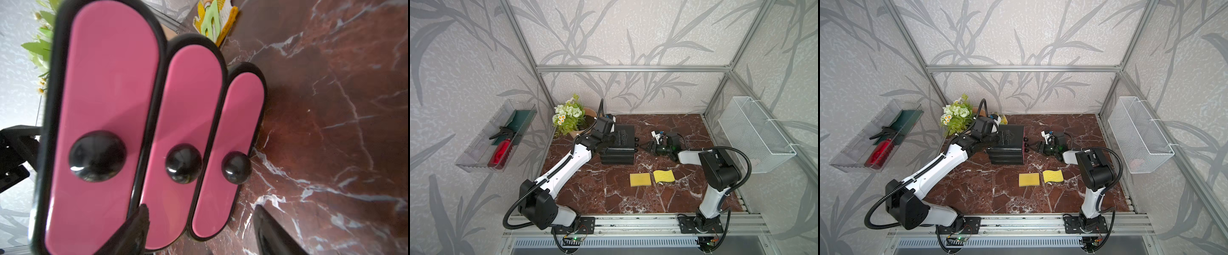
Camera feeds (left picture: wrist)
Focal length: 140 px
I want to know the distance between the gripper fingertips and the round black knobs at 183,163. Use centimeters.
~3.3 centimeters.

